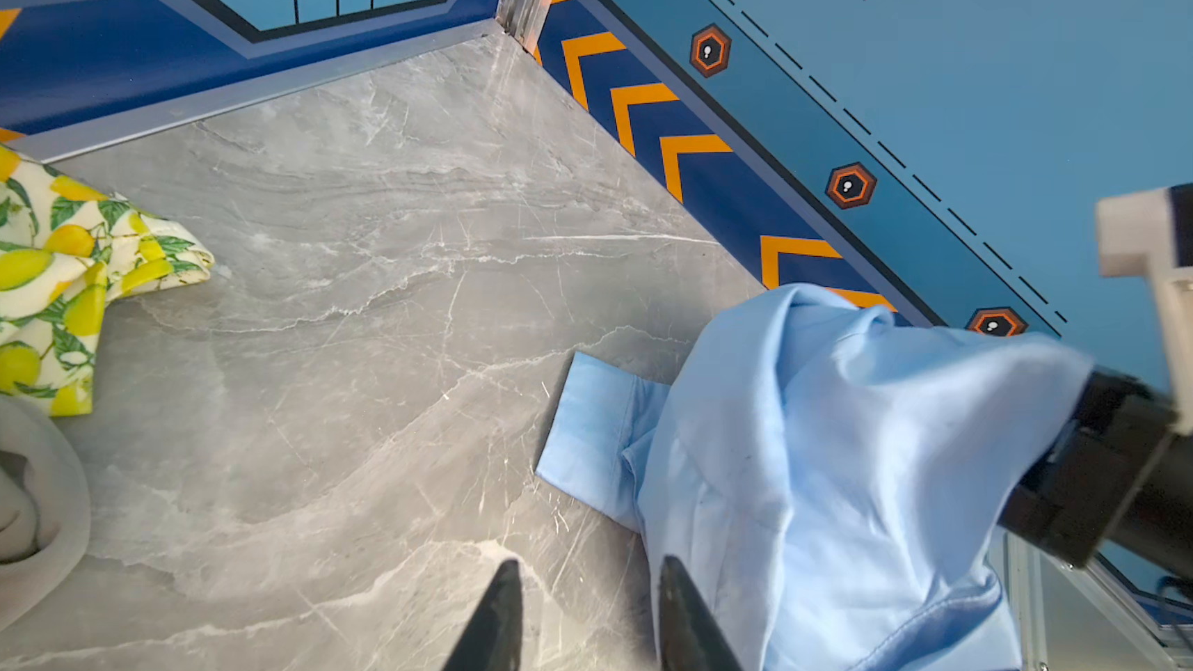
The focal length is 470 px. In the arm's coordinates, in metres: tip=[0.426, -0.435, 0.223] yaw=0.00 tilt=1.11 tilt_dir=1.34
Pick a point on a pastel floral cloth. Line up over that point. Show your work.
Pastel floral cloth: at (49, 248)
Spot straight below the gripper: (429, 634)
Offset right in the image: about -0.216 m
Offset up in the image: about 0.150 m
Image right, in the arm's axes = (cos(yaw), sin(yaw)) = (cos(0.00), sin(0.00)) = (1.000, 0.000)
Image up, in the arm's axes = (-sin(yaw), cos(yaw)) = (0.000, 1.000)
Move = offset right * image right + offset up * image up = -0.216 * (1.000, 0.000) + 0.150 * (0.000, 1.000) = (-0.216, 0.150) m
New position = tip + move = (0.426, -0.435) + (-0.216, 0.150) = (0.210, -0.285) m
Length of the move = sqrt((-0.216)^2 + 0.150^2) = 0.263 m
Lined up to begin with (within 0.02 m)? 0.263 >= 0.02, so no
